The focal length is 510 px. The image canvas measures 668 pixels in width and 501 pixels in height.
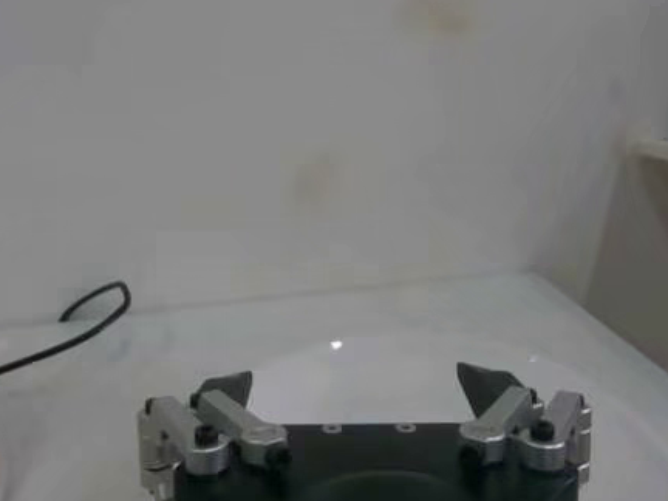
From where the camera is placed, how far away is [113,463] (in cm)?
37.4

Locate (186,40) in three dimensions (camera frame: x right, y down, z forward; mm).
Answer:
(-156, -221, 539)

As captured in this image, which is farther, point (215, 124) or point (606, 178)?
point (606, 178)

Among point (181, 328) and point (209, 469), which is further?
point (181, 328)

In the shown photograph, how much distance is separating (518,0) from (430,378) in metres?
0.423

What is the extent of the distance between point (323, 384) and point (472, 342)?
0.136 metres

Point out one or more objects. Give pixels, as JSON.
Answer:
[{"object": "black cord", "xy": [87, 336]}]

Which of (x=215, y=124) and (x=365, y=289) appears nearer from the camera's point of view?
(x=215, y=124)

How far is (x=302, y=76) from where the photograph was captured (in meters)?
0.562

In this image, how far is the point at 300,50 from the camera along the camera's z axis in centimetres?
55.3

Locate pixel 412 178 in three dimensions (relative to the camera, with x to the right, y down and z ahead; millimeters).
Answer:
(93, -85, 610)

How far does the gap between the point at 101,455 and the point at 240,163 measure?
1.090 feet

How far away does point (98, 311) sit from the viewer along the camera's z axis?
61.5 cm

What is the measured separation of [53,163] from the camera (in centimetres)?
56.2

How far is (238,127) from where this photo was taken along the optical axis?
571 mm

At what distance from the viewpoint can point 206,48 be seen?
21.38 inches

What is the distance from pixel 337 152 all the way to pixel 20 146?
349mm

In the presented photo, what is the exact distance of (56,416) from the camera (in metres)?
0.434
